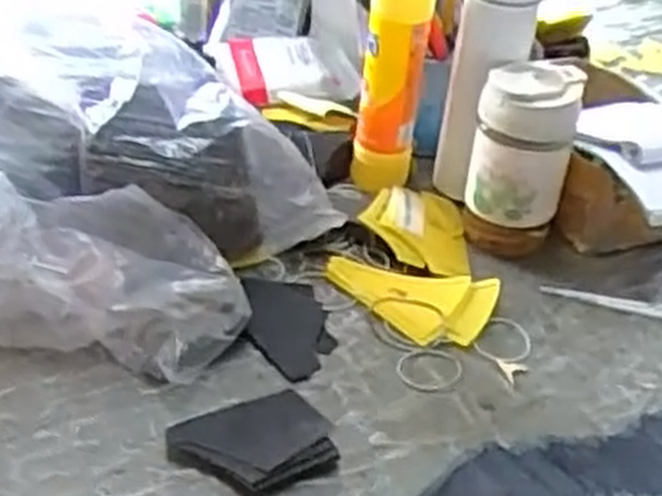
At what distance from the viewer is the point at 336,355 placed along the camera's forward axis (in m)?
0.704

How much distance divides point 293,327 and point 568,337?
0.220 meters

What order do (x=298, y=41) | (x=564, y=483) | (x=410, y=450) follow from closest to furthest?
1. (x=564, y=483)
2. (x=410, y=450)
3. (x=298, y=41)

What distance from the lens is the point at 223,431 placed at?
2.047 ft

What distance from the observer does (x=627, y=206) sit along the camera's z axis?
2.609 feet

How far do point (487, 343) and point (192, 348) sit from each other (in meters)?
0.230

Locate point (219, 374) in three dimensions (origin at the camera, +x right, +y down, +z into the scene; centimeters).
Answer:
(-8.0, 9.1, 67.7)

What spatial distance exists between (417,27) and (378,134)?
0.108 m

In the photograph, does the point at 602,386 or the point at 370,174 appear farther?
the point at 370,174

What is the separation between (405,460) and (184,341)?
6.83 inches

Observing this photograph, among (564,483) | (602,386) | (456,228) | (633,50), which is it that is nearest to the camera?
(564,483)

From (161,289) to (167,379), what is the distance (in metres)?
0.070

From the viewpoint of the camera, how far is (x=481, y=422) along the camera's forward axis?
66.8 centimetres

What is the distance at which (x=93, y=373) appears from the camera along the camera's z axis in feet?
2.196

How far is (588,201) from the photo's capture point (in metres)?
0.804

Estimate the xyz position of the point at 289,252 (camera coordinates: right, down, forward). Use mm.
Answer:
(-34, 4, 789)

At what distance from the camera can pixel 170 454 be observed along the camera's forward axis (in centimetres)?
61.0

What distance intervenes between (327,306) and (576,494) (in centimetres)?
26.8

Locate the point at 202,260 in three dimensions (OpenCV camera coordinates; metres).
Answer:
(-0.097, 0.009, 0.715)

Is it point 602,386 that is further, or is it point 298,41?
point 298,41

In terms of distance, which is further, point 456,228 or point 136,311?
point 456,228

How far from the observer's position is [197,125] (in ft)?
2.295

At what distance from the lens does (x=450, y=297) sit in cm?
75.3
